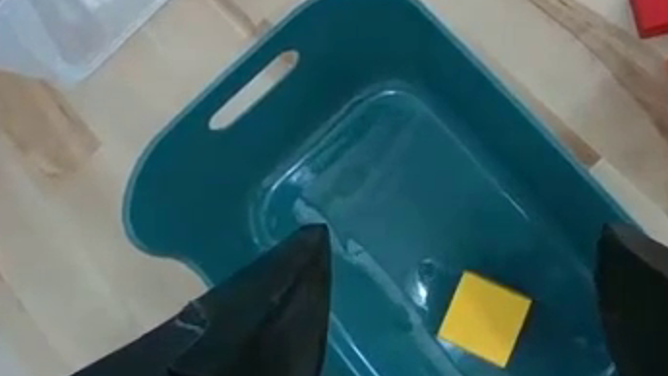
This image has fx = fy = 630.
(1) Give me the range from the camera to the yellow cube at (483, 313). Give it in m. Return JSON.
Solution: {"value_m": 0.255}
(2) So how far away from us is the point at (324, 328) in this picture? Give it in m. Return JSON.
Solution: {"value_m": 0.098}
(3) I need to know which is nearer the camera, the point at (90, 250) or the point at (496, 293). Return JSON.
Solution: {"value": "point at (496, 293)"}
